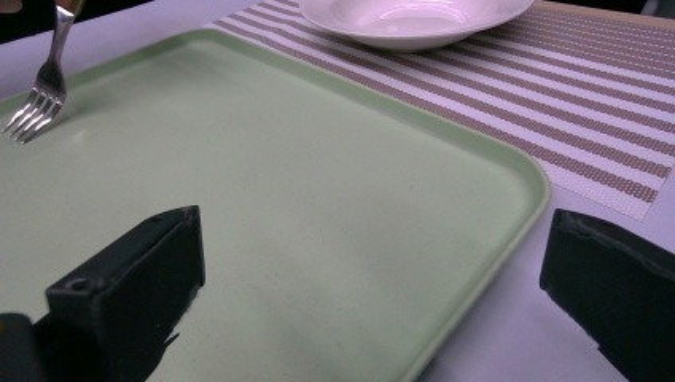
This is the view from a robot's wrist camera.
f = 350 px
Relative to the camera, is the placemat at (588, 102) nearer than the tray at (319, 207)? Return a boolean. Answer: False
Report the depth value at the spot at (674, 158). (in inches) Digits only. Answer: 7.2
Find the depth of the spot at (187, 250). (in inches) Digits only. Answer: 2.9
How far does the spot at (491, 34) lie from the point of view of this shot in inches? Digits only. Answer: 12.4
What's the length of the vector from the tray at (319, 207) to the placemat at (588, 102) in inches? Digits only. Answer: 7.6
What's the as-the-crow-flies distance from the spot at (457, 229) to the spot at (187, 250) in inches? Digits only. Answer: 5.0
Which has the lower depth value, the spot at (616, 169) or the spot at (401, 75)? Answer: spot at (616, 169)
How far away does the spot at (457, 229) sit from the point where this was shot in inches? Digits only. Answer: 6.5
